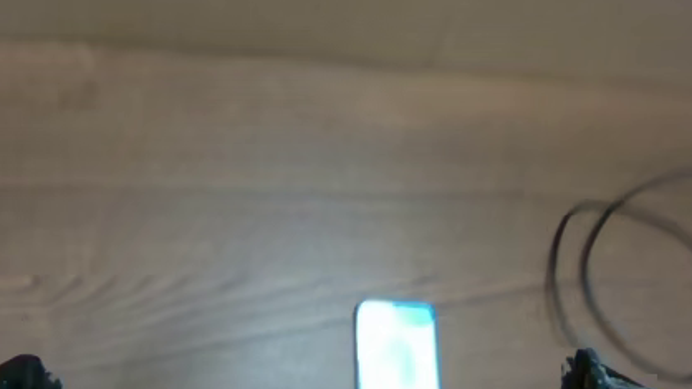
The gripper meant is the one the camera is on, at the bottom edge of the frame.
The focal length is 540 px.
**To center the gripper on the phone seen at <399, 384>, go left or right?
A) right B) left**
A) right

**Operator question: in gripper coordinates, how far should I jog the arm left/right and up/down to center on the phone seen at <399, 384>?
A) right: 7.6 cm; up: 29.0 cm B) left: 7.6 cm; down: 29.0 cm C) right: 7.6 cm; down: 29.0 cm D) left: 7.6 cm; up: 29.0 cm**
C) right: 7.6 cm; down: 29.0 cm

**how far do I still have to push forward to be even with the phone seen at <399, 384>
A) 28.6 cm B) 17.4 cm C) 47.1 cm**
A) 28.6 cm

